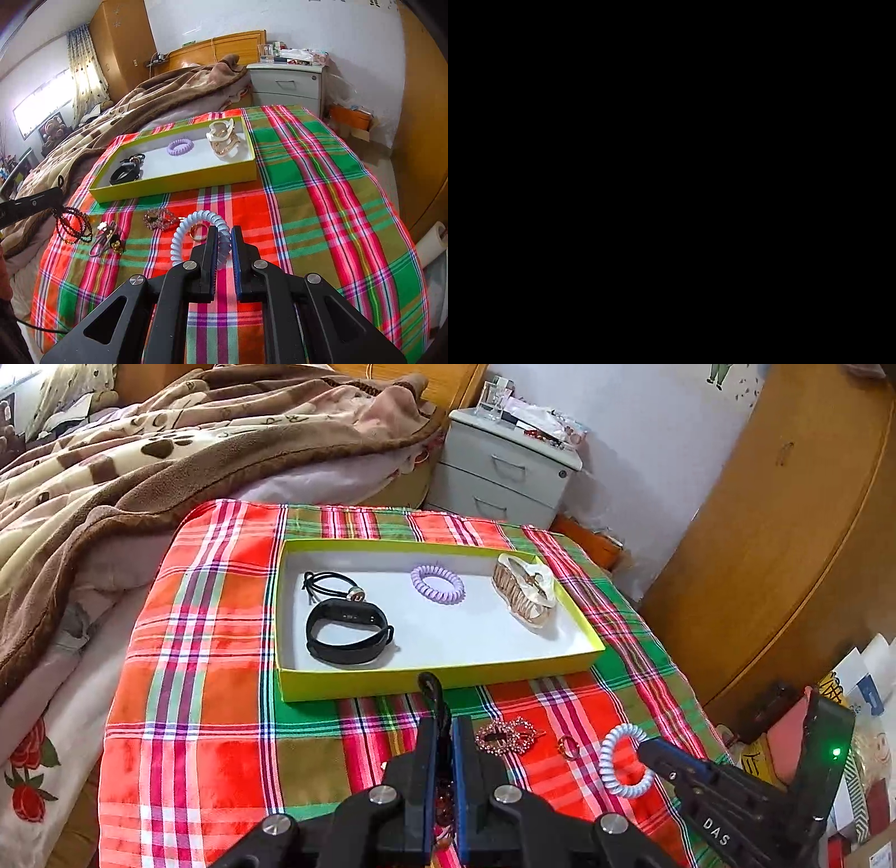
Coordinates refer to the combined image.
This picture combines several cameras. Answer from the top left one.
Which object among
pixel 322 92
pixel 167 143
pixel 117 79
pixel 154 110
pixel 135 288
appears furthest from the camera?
pixel 117 79

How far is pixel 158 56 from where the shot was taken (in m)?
1.450

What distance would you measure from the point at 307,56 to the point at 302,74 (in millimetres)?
219

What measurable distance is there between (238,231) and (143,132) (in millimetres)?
436

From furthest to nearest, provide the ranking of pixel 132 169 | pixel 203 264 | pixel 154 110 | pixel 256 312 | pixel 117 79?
1. pixel 117 79
2. pixel 154 110
3. pixel 132 169
4. pixel 256 312
5. pixel 203 264

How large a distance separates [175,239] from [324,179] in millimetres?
192

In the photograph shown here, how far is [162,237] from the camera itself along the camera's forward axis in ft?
0.606

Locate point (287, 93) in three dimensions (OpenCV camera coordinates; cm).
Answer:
(33.6, -48.6, 75.2)

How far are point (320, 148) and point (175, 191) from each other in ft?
0.779

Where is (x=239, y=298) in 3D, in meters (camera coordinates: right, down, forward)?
(0.007, 0.050, 0.067)

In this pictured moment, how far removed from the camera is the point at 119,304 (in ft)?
0.166

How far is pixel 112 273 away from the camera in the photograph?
0.155 metres

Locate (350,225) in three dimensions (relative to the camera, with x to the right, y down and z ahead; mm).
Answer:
(141, 41, 148)

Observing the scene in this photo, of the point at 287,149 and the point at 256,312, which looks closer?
the point at 256,312

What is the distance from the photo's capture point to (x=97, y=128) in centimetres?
75.3

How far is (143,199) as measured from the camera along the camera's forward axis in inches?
9.30

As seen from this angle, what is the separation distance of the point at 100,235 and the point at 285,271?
0.236 m

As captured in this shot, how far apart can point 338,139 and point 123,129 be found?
66.8 cm

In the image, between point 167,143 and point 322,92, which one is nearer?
point 167,143

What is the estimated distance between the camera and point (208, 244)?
0.320 ft

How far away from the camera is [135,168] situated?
0.882 ft

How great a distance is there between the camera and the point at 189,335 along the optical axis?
0.337 ft

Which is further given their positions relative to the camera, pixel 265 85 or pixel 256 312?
pixel 265 85
